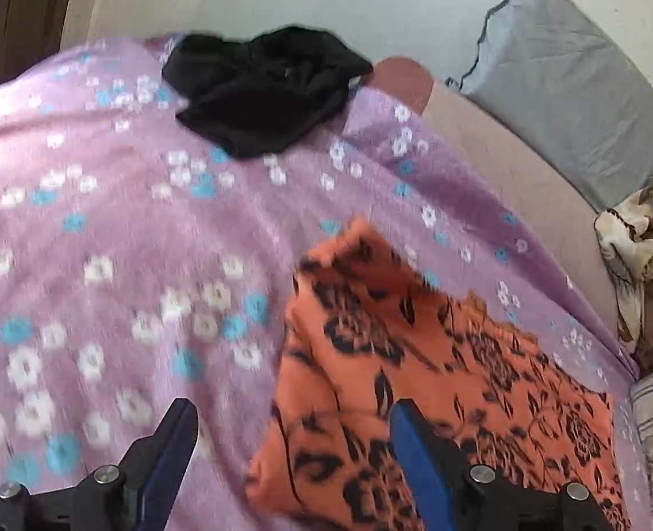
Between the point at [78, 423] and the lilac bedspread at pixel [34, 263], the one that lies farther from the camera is the lilac bedspread at pixel [34, 263].
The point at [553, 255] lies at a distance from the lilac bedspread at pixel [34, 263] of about 26.1 inches.
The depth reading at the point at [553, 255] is 19.8 inches.
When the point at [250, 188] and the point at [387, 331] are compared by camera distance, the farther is the point at [250, 188].
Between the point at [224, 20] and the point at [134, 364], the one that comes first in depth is the point at [134, 364].
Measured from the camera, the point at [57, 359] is 6.0 inches away.
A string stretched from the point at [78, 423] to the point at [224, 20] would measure 34.5 inches.
